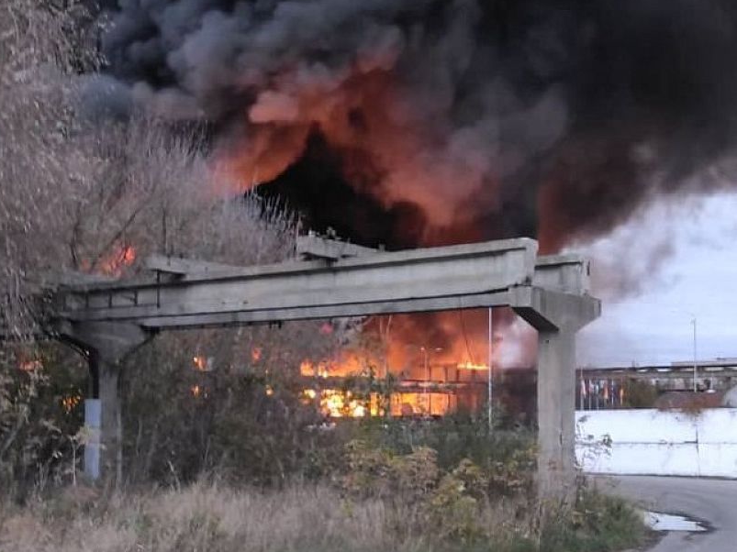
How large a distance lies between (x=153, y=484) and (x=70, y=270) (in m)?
4.09

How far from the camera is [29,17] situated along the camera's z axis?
565 inches

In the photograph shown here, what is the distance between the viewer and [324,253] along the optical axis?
14483 millimetres

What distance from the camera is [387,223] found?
40.9m

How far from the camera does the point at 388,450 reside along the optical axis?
46.6ft

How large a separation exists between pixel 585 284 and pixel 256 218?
49.8 feet

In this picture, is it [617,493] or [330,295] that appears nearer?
[330,295]

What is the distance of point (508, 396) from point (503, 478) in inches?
814

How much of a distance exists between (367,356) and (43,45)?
810 centimetres

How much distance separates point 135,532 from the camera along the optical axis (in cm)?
1080

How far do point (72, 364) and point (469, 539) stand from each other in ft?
28.3

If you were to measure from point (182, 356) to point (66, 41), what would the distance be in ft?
21.4

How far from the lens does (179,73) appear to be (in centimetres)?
3377

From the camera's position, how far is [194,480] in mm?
18074

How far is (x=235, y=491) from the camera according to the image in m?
15.5

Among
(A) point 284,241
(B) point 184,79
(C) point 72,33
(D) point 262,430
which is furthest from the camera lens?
(B) point 184,79

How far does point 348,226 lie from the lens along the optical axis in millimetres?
40911

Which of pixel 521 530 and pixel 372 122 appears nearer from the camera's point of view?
pixel 521 530

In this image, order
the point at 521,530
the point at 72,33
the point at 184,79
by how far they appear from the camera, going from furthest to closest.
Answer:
1. the point at 184,79
2. the point at 72,33
3. the point at 521,530

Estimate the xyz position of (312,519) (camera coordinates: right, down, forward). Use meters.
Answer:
(-0.63, 2.75, 12.56)

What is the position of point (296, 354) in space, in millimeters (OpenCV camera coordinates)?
(-1379, 1512, 21390)

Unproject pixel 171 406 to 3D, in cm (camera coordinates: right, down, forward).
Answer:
(-343, 227, 1934)

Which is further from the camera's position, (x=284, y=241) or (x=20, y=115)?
(x=284, y=241)
